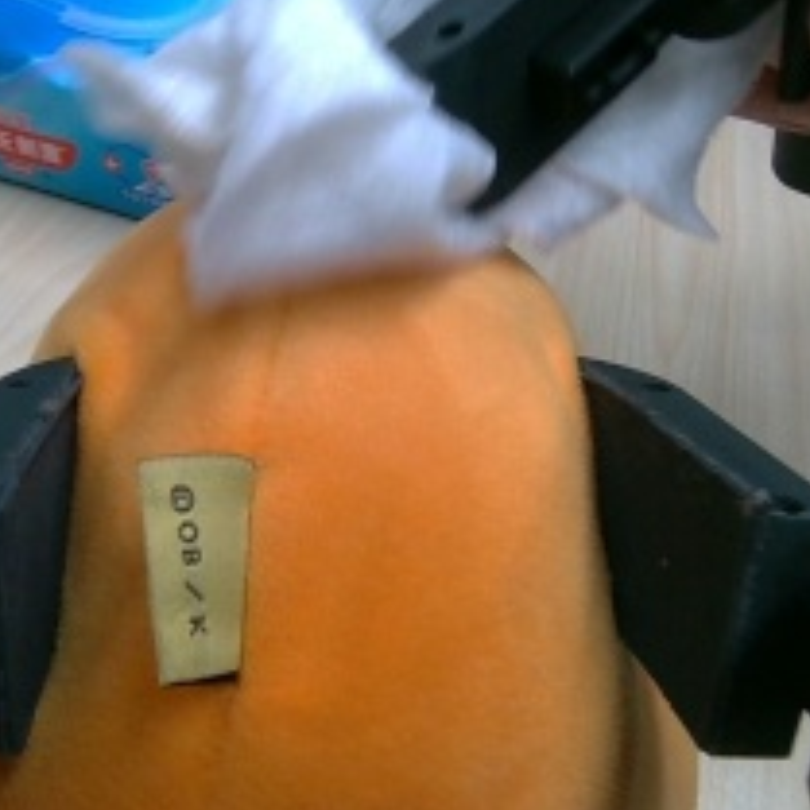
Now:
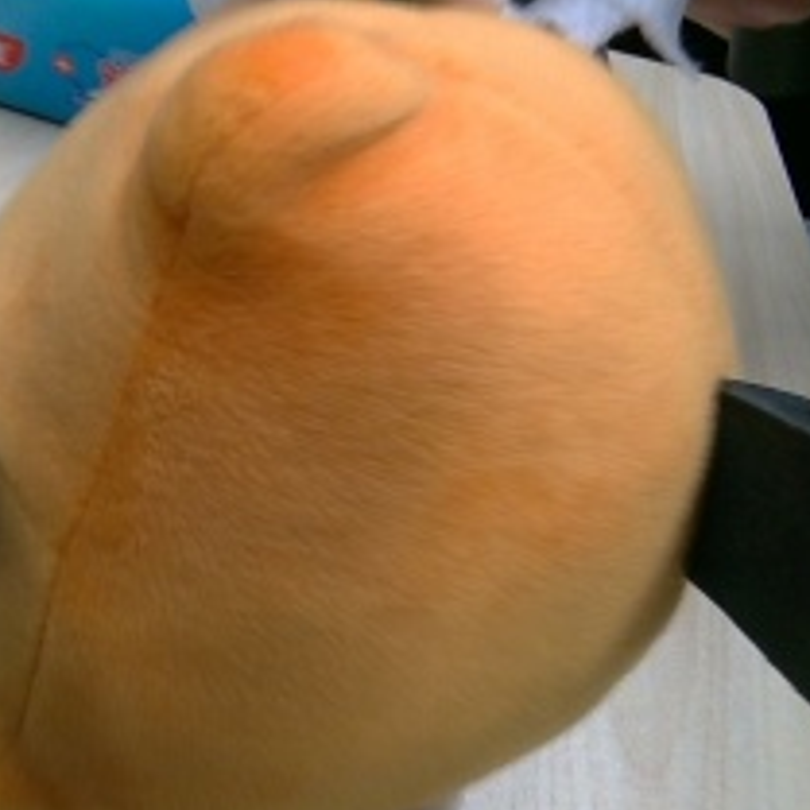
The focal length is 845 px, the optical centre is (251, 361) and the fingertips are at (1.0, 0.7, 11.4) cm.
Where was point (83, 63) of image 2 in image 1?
[129, 163]
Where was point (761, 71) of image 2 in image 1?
[809, 180]
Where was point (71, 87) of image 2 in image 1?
[120, 182]
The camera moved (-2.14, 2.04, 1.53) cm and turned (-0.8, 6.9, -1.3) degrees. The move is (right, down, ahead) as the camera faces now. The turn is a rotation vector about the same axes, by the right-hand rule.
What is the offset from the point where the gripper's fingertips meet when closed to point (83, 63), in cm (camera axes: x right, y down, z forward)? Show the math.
Match in image 1: (129, 163)
Lens distortion: small
With the camera's turn undone = (129, 163) rotated by (0.8, -6.9, 1.3) degrees = (27, 141)
Parallax in y = 141 − 63 = 78 px
Pixels from centre = 141 − 361 = -220 px
Depth = (focal length × move down − pixels from centre × move ahead) / parallax = (845 × 2.04 − (-220) × 1.53) / 78 = (1723.8 − (-336.6)) / 78 = 2060.4 / 78 = 26.4 cm
Right of the camera = (x − centre x) × depth / focal length = (83 − 251) × 26.4 / 845 = -5.2 cm
Down from the camera = (y − centre y) × depth / focal length = (63 − 361) × 26.4 / 845 = -9.3 cm
From the fingertips = (right, down, depth) − fingertips = (-5.2, -9.3, 26.4) − (1.0, 0.7, 11.4) = (-6.2, -10.0, 15.0) cm
Between the fingers? no
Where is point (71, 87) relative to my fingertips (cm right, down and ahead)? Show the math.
Match in image 1: (120, 182)
Lens distortion: small
With the camera's turn undone = (120, 182) rotated by (0.8, -6.9, 1.3) degrees = (17, 161)
Parallax in y = 161 − 87 = 74 px
Pixels from centre = 161 − 361 = -200 px
Depth = (focal length × move down − pixels from centre × move ahead) / parallax = (845 × 2.04 − (-200) × 1.53) / 74 = (1723.8 − (-306)) / 74 = 2029.8 / 74 = 27.4 cm
Right of the camera = (x − centre x) × depth / focal length = (71 − 251) × 27.4 / 845 = -5.8 cm
Down from the camera = (y − centre y) × depth / focal length = (87 − 361) × 27.4 / 845 = -8.9 cm
From the fingertips = (right, down, depth) − fingertips = (-5.8, -8.9, 27.4) − (1.0, 0.7, 11.4) = (-6.8, -9.6, 16.0) cm
Between the fingers? no
